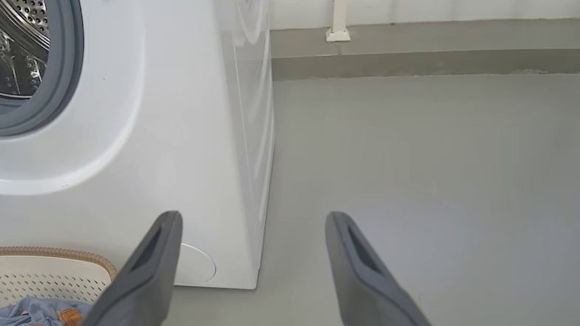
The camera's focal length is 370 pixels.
(1) How far does the camera sit from the spot at [479, 110], in millimetres?
Solution: Roughly 915 millimetres.
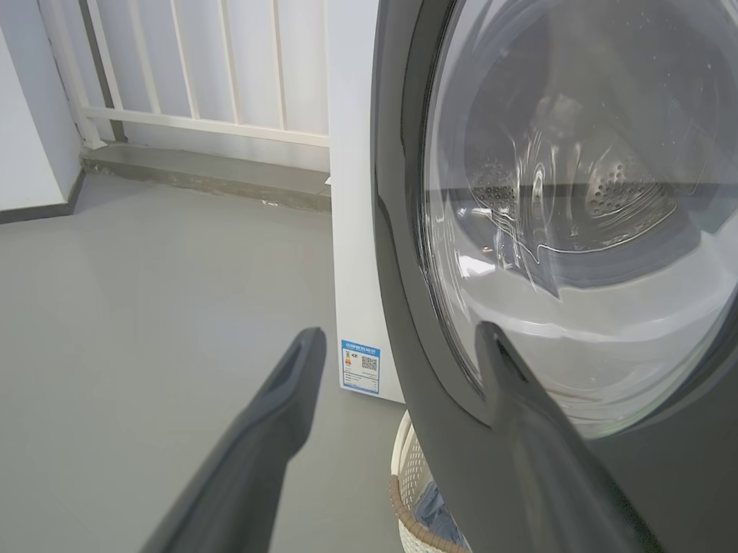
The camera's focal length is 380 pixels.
(2) How far does the camera sit from the spot at [167, 78], in millimetres?
Solution: Roughly 1268 millimetres.
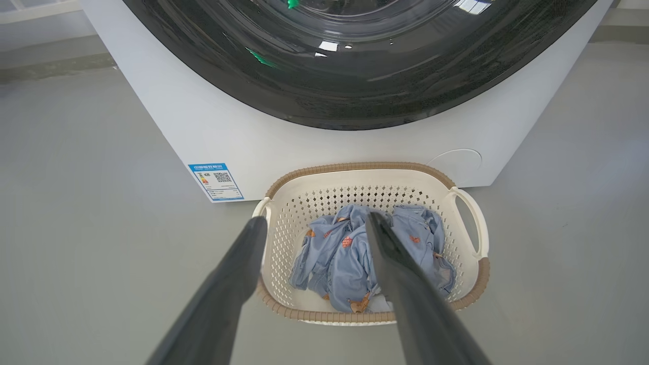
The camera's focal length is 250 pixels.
(3) How far does the camera sit from the spot at [134, 82], in millimetres?
Solution: Roughly 302 millimetres.
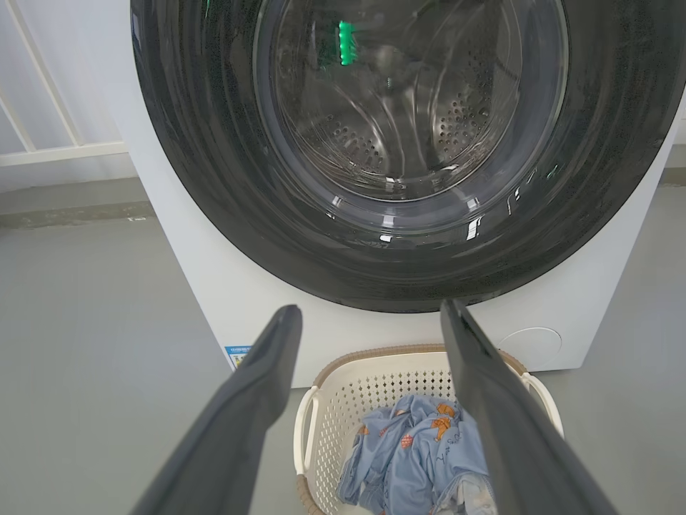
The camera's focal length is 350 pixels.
(4) How far does the camera sit from the spot at [657, 217], in millimetres?
Solution: Roughly 880 millimetres.
